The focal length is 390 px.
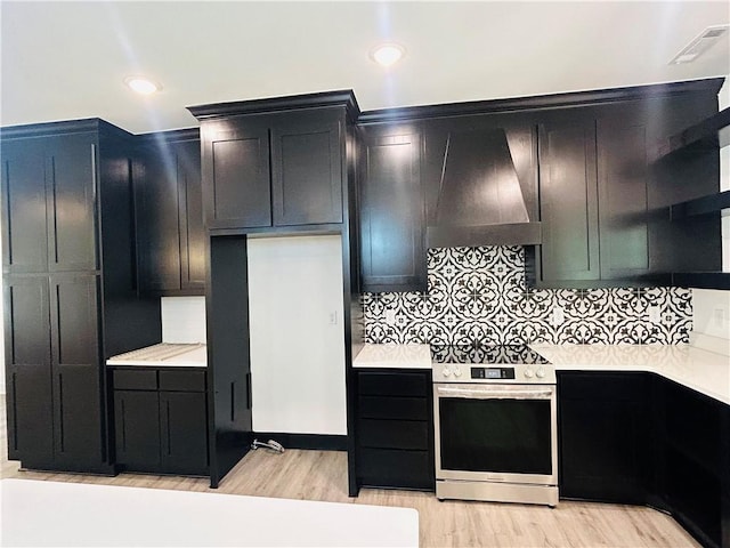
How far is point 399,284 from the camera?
116 inches

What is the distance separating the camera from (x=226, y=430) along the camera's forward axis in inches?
117

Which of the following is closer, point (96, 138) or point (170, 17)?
point (170, 17)

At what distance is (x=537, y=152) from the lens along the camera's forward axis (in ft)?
9.12

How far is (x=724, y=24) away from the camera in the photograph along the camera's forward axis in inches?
75.7

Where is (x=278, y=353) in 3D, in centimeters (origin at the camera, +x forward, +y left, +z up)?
(343, 76, -70)

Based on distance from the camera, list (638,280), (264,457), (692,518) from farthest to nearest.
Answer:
1. (264,457)
2. (638,280)
3. (692,518)

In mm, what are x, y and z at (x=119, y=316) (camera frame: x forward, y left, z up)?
(3049, 1918, -334)

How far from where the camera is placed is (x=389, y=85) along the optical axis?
2461 mm

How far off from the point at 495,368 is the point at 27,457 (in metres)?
3.58

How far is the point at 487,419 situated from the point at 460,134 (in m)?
1.99

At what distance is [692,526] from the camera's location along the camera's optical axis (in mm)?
2154

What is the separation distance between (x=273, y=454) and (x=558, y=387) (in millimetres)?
2328

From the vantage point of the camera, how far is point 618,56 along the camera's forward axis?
2205mm

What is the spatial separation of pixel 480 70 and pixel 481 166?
66cm

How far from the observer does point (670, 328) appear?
2.88m

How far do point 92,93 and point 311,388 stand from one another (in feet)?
8.69

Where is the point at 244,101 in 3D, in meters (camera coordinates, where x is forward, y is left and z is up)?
(2.63, 0.81, 1.16)

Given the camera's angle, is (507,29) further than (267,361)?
No

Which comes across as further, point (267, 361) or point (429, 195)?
point (267, 361)

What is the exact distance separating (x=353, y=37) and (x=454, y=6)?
50 cm

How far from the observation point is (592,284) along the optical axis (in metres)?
2.74

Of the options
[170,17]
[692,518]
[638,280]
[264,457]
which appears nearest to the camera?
[170,17]
